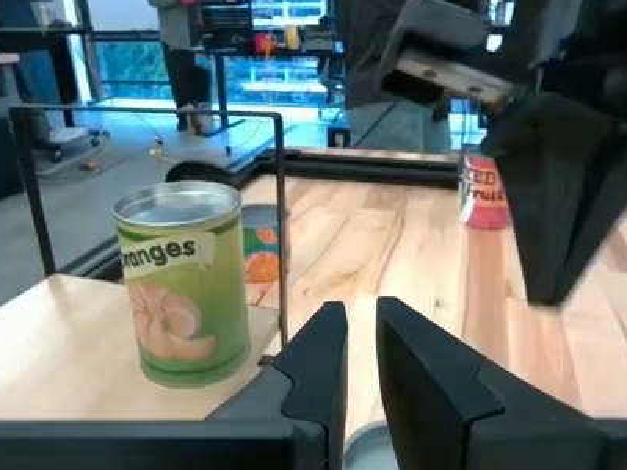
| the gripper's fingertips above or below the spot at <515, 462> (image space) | Above. |
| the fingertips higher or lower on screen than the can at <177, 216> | Lower. |
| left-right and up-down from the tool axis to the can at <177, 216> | Left 0.079 m / down 0.027 m. |
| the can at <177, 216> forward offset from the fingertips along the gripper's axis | 0.154 m. |
